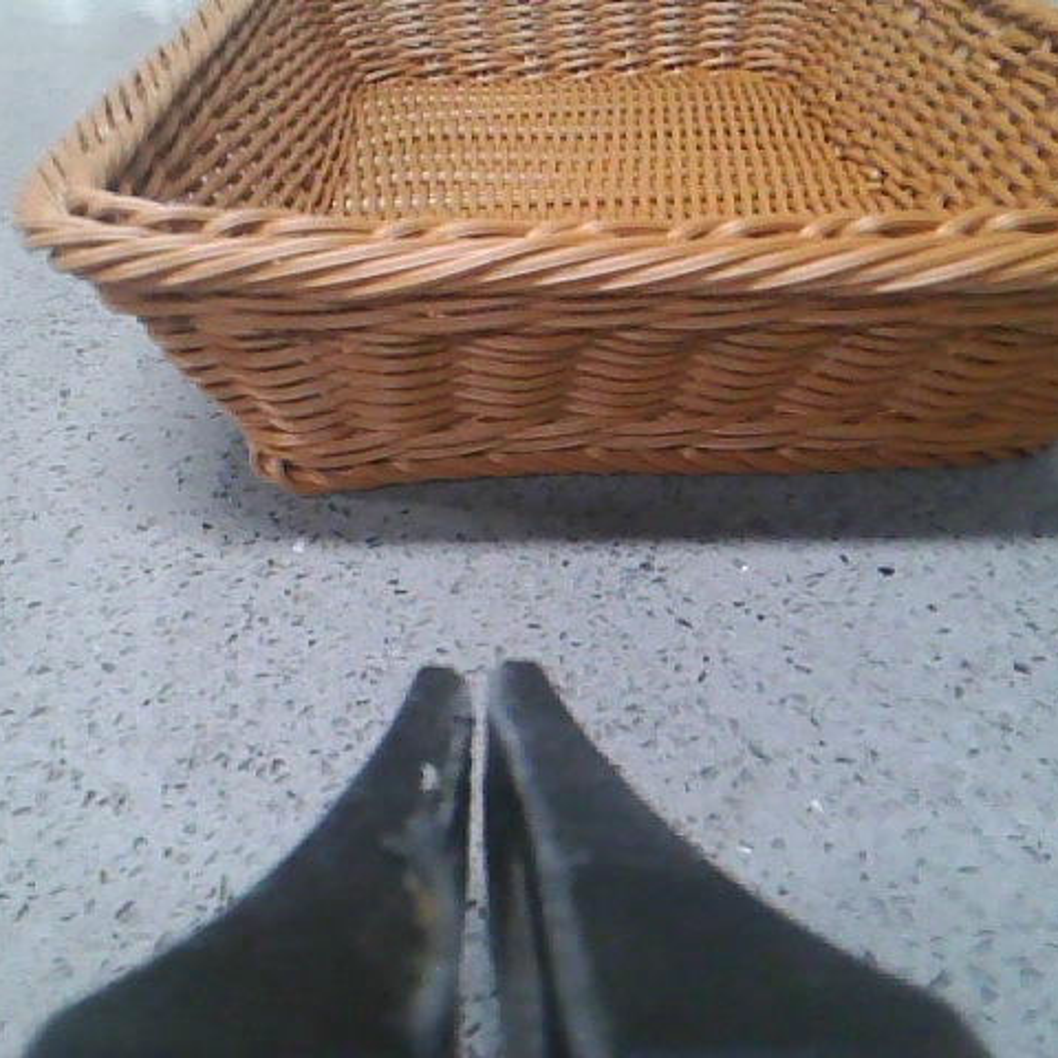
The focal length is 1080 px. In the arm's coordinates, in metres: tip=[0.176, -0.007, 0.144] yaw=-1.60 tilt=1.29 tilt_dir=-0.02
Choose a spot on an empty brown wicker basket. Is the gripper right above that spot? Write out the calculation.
Empty brown wicker basket: at (649, 331)
Spot straight below the gripper: (461, 994)
Gap right in the image ≈ 0.030 m
Gap up in the image ≈ 0.092 m
Image right, in the arm's axes = (cos(yaw), sin(yaw)) = (cos(-1.60), sin(-1.60)) = (-0.029, -1.000)
Image up, in the arm's axes = (-sin(yaw), cos(yaw)) = (1.000, -0.029)
Move = gap right · image right + gap up · image up = 0.030 · (-0.029, -1.000) + 0.092 · (1.000, -0.029) = (0.091, -0.033) m
Goal = tip + move = (0.176, -0.007) + (0.091, -0.033) = (0.267, -0.040) m
Length of the move = √(0.091² + (-0.033)²) = 0.097 m
Lined up (within 0.02 m)? 0.097 ≥ 0.02, so no
